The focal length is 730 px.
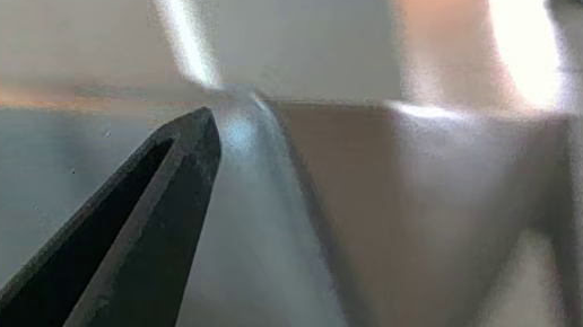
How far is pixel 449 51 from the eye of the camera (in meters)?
2.313

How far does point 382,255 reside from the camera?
1.874 feet

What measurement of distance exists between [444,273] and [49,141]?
27.9 cm

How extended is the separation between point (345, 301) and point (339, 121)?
42.6 centimetres

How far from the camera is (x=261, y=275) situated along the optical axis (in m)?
0.359

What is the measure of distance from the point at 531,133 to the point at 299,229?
365 millimetres

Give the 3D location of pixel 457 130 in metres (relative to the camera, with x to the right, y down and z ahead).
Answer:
(0.159, -0.032, 0.689)

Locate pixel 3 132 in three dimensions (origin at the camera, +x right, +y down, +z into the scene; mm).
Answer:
(-142, -16, 407)

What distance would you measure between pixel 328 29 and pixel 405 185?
2.489 feet

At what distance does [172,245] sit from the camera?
0.103m

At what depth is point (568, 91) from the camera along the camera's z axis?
74.20 inches

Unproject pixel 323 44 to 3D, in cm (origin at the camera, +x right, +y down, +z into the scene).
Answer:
(6.3, -21.6, 134.0)

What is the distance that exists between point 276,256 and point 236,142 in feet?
0.197

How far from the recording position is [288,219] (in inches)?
13.45

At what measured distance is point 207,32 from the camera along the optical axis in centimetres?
109.2

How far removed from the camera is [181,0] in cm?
104.8

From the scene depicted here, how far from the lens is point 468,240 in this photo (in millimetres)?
545
